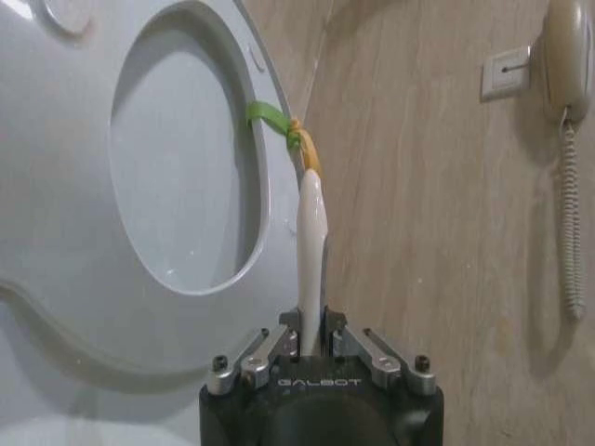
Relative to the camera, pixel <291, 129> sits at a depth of 50.4 centimetres.
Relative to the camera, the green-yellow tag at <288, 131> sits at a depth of 51.1 centimetres.
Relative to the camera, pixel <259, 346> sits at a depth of 16.1 centimetres.
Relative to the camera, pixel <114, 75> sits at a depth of 28.0 centimetres.
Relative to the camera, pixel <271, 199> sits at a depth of 43.4 centimetres.
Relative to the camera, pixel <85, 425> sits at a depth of 28.7 centimetres.
